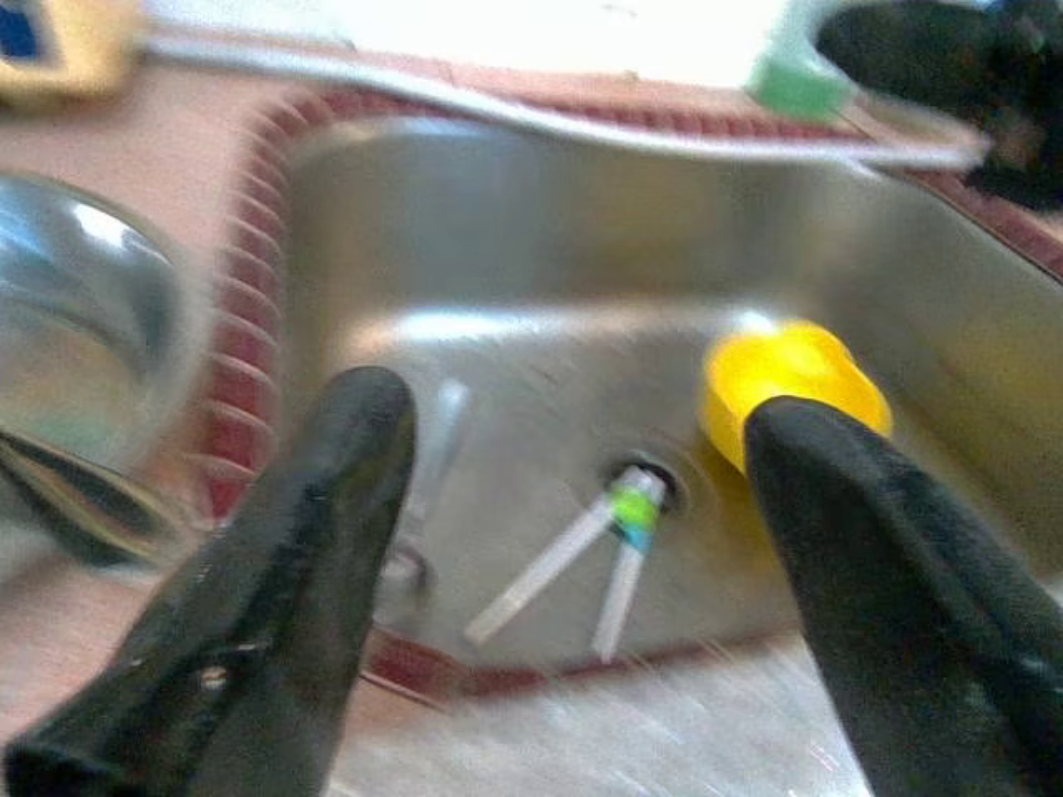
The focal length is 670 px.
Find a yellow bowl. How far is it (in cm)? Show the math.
Position in the image: (799, 361)
Opposite edges: (702, 413), (860, 371)
Span in the image = sqrt((860 - 702)^2 + (413 - 371)^2) = 163 px
Actual span: about 10.5 cm
Distance from the camera = focal length * actual span / span in the image = 670 * 10.5 / 163 = 43.2 cm
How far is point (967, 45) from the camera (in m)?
0.205
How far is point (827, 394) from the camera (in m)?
0.411
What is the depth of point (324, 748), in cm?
7.4
